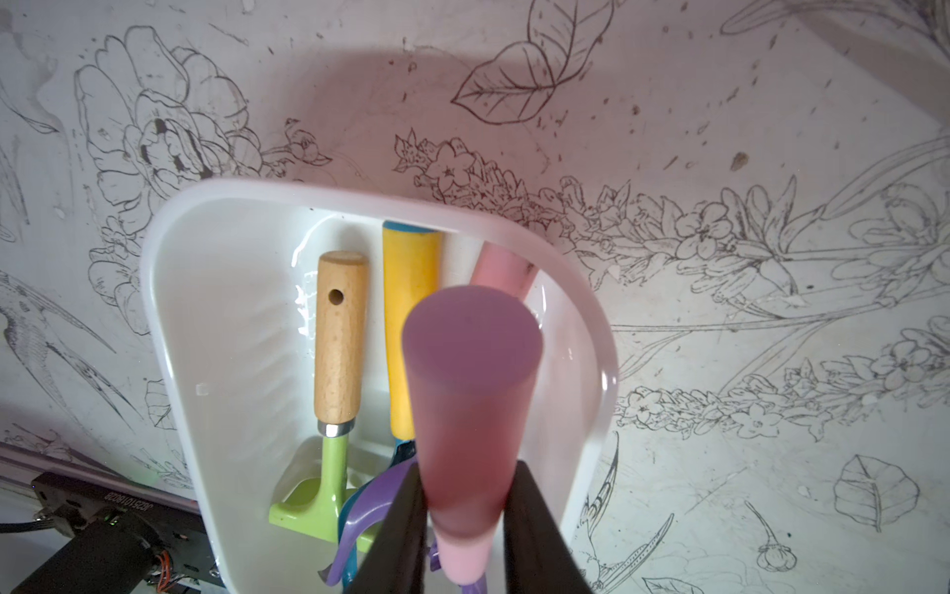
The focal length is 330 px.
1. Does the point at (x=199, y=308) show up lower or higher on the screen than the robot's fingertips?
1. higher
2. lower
1
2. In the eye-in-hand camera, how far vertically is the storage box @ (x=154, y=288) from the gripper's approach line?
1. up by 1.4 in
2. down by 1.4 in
1
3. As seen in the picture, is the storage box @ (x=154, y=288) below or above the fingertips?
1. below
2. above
2
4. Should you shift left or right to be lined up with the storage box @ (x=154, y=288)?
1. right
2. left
2
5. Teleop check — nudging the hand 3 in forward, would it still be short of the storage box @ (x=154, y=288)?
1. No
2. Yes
1
